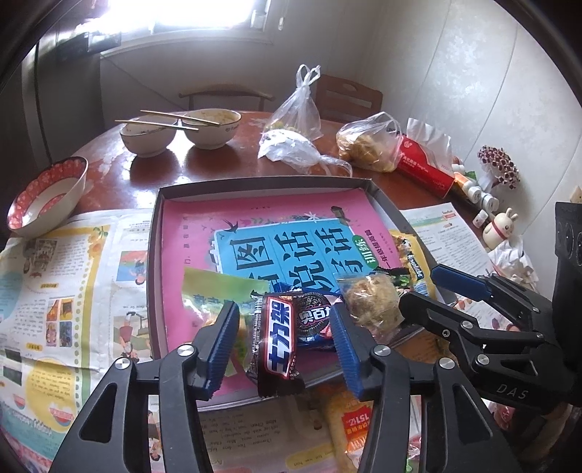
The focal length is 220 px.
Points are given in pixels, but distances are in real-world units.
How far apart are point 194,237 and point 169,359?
0.171 meters

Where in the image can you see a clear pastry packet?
(371,300)

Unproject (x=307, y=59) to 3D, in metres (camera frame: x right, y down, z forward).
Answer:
(0.119, -1.061, 0.918)

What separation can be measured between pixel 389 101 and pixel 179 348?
1389mm

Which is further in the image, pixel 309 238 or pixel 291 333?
pixel 309 238

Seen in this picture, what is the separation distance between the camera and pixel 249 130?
0.467 m

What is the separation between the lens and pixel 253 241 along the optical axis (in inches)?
9.40

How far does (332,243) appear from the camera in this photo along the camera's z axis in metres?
0.259

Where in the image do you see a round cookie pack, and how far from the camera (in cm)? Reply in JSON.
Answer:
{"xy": [314, 316], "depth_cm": 17.1}

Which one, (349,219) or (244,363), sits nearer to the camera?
(244,363)

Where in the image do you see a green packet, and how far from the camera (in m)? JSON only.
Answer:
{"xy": [209, 289], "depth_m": 0.178}

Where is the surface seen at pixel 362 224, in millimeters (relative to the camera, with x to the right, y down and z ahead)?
(104, -34, 293)

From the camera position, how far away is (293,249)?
241mm

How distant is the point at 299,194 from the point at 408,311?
0.217m

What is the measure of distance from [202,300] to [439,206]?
0.481m

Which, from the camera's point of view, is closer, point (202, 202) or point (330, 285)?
point (330, 285)

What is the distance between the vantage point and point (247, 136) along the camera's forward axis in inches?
17.47

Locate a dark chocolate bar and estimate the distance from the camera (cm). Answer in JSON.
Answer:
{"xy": [278, 344], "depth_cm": 13.4}

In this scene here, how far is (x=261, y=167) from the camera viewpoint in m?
0.366

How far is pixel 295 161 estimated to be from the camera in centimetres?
35.8

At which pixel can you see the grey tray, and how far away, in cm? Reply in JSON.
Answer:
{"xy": [154, 262], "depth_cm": 17.6}

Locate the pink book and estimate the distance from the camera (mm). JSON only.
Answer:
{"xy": [262, 218], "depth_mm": 263}

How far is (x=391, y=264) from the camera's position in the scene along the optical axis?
10.17 inches
